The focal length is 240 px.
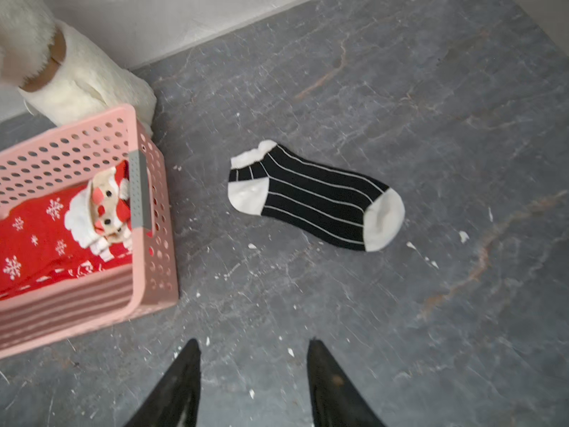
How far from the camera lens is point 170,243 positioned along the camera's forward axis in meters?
0.263

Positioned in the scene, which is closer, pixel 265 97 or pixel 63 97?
pixel 63 97

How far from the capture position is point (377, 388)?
0.713 feet

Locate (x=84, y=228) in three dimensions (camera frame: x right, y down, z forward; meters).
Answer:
(-0.203, 0.014, 0.221)

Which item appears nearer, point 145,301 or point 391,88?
point 145,301

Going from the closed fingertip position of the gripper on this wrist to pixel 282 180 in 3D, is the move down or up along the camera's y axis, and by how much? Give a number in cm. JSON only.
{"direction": "up", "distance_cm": 8.7}

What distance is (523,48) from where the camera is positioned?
12.53 inches

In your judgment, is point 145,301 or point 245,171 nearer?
point 145,301

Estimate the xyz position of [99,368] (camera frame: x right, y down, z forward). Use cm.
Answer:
(-20.1, 15.7, 23.8)

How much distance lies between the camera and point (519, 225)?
0.253 m

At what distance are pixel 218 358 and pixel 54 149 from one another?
299 millimetres

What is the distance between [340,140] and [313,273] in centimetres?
15.4

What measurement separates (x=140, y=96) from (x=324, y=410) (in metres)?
0.361

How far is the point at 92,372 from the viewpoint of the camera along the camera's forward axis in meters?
0.238

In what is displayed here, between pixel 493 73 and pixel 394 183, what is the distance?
0.177 metres

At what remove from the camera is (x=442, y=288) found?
0.240 meters

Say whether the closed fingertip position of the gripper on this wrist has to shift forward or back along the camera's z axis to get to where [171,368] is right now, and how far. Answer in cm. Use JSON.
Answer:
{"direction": "back", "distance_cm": 2.6}

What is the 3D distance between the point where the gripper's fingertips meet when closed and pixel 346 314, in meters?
0.164

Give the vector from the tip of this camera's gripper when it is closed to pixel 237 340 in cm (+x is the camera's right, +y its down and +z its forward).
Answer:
(-3.9, 6.9, 14.3)

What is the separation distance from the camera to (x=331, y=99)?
0.323m

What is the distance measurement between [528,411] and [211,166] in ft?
1.191

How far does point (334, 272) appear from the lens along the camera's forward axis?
0.827 ft

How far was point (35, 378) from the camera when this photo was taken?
240 mm

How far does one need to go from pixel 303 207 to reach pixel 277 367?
0.153m

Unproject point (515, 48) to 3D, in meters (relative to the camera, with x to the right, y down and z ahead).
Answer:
(0.273, -0.183, 0.319)
